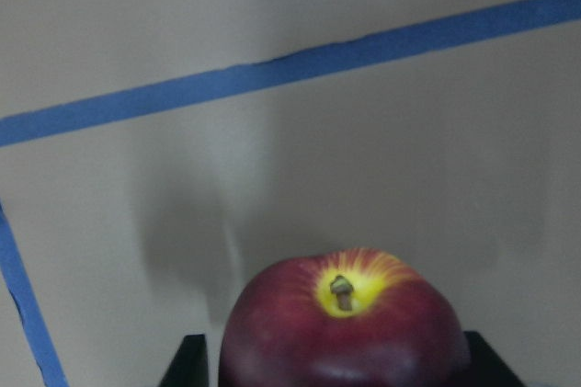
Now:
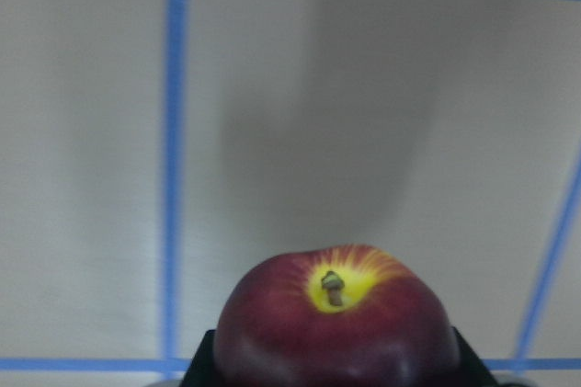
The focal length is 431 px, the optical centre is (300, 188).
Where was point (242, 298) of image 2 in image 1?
on the gripper
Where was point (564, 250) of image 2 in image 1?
out of view
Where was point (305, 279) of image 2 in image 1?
moved
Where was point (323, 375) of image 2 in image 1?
moved
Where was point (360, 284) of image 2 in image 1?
moved
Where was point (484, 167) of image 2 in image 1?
out of view
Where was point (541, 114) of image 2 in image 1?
out of view
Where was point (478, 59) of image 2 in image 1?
out of view
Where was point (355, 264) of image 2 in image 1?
moved
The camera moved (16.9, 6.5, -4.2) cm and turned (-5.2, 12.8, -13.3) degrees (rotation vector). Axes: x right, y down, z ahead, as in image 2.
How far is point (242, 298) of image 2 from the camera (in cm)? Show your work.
Match in image 1: it moves with the camera, so can't triangulate
Depth ~ 14.2 cm
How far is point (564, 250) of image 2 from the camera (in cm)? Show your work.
Match in image 1: out of view, so can't triangulate
Depth ~ 29.4 cm
